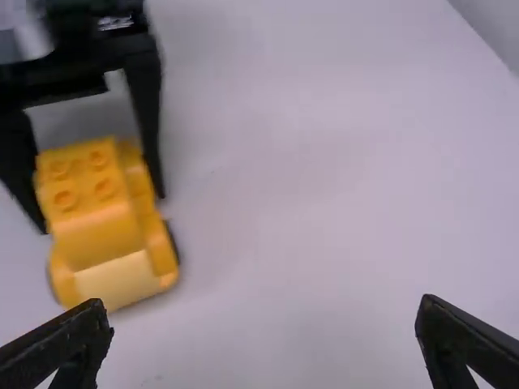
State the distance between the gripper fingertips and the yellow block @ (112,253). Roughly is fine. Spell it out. Nine centimetres.
